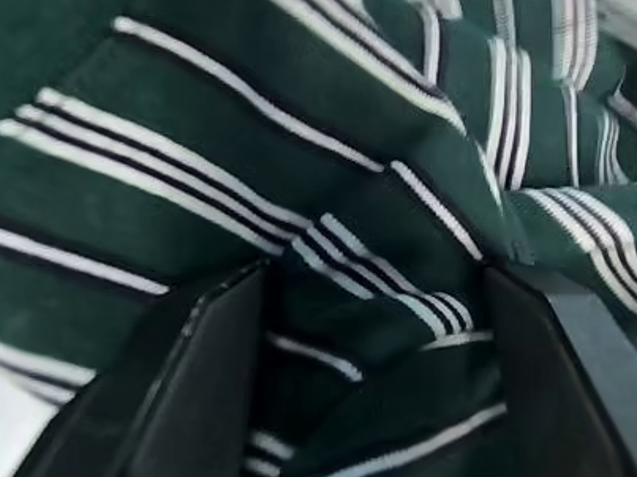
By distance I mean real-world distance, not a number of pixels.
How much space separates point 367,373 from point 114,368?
4.6 cm

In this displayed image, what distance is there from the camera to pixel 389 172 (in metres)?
0.090

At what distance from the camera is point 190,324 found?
0.070 metres

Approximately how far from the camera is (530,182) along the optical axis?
111 millimetres

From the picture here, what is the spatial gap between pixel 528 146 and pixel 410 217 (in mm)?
43

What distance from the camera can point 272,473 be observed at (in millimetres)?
87

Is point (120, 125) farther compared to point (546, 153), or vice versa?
point (546, 153)

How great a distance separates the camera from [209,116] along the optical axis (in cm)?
8.5

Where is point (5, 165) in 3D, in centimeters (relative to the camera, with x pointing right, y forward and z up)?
(-4.7, 7.7, 1.1)

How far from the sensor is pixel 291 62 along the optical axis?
85 mm

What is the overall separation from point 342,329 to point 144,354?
0.126ft

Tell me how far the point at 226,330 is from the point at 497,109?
3.07 inches

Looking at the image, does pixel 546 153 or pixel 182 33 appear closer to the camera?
pixel 182 33

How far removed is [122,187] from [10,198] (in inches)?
0.61

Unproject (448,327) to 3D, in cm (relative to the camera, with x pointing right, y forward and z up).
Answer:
(2.5, 9.0, -1.7)

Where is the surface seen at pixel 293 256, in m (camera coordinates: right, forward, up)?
(-0.005, 0.097, -0.004)

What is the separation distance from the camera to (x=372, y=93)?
0.087 metres

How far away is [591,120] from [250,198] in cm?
9.2

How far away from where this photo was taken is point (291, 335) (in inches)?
3.72

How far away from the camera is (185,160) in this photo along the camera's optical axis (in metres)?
0.084
